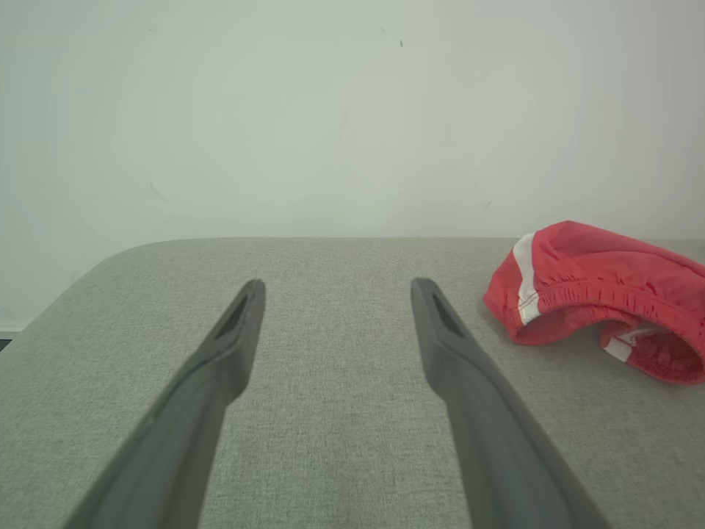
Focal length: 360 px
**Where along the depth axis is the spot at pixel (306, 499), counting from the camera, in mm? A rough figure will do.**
185

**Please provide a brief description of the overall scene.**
A crumpled red garment with a gathered edge lies on the right side of a grey, fabric-like surface. Two dark gripper fingers extend into view from the bottom, and a plain wall stands behind the surface. The area between the fingers is empty.

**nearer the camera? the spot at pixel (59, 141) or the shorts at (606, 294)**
shorts at (606, 294)

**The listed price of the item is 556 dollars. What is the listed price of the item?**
556 dollars

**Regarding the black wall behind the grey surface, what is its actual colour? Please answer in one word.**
White

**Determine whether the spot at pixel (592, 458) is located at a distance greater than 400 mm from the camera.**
No

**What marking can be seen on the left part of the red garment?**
The garment has a white stripe there.

